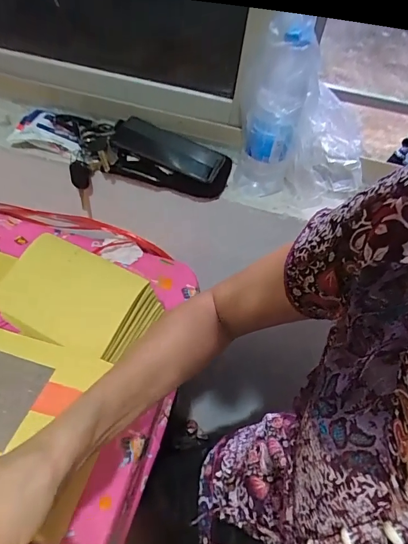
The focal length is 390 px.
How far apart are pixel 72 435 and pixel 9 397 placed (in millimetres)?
154

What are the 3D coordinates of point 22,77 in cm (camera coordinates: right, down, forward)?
(-31.3, -33.6, 67.7)

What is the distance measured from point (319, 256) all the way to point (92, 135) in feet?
1.455

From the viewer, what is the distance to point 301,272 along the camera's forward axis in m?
0.322

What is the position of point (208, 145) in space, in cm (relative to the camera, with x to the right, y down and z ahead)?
(0.8, -20.7, 64.2)

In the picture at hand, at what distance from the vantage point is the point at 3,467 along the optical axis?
0.239 meters

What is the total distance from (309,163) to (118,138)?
0.982 feet

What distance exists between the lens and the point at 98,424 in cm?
29.5

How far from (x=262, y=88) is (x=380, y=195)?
0.269 meters

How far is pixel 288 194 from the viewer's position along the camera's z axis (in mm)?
599

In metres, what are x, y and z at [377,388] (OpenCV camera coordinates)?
(0.109, 0.073, 0.247)

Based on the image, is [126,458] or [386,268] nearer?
[386,268]

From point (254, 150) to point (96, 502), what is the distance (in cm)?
45.7

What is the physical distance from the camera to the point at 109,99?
0.647 m

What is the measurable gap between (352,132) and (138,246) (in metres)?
0.371

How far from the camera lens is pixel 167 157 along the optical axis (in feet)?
2.439

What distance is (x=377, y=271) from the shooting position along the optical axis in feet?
0.848

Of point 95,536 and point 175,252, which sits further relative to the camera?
point 175,252

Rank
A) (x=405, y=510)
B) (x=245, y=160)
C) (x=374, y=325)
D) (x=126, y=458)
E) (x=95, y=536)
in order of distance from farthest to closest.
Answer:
(x=245, y=160) → (x=126, y=458) → (x=95, y=536) → (x=374, y=325) → (x=405, y=510)

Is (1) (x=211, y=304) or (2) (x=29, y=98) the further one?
(2) (x=29, y=98)

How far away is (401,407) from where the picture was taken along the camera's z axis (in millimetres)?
225

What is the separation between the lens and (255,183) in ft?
1.975

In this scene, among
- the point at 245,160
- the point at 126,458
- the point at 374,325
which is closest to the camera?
the point at 374,325
